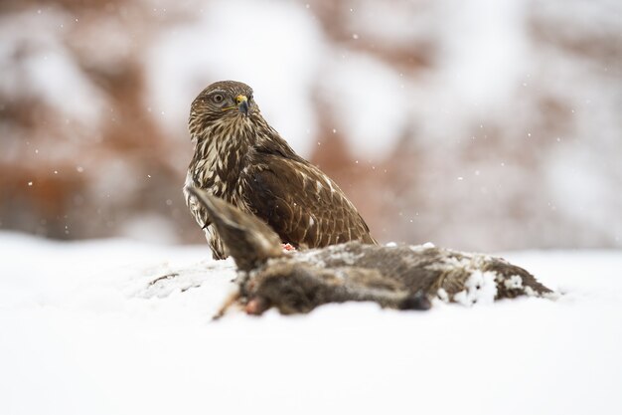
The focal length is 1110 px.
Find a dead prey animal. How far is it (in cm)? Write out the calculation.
Position in the image: (356, 271)
Opposite edges: (228, 253), (552, 292)
Span in the image = sqrt((552 - 228)**2 + (292 - 253)**2) = 326 px
True span ~ 38.0 cm
Depth = focal length * true span / span in the image = 1110 * 38.0 / 326 = 129.4 cm
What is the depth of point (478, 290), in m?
1.331
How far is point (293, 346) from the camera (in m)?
1.180
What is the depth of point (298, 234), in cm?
191.2
